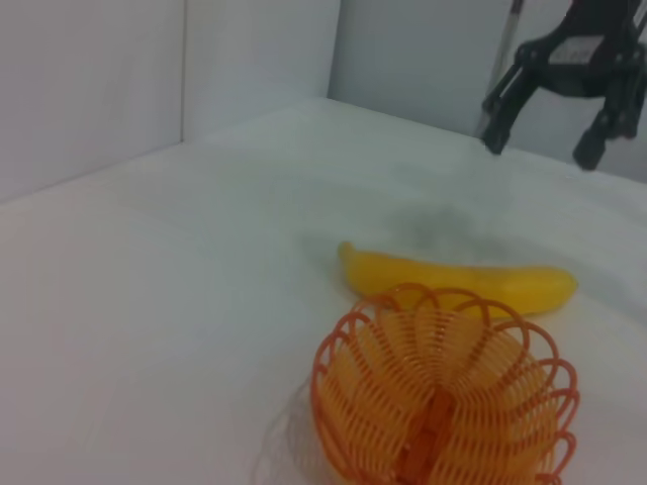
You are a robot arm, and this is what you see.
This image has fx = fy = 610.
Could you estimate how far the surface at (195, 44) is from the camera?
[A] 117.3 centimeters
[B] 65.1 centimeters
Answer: [B]
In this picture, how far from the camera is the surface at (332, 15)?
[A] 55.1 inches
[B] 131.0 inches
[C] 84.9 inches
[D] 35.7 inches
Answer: [D]
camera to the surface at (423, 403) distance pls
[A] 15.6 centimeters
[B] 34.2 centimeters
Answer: [B]
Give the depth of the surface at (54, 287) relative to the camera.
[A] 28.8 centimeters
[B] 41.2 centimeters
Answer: [B]
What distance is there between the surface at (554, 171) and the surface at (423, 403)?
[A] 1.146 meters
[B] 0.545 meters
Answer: [B]
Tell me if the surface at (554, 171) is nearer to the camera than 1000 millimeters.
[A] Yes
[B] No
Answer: [A]
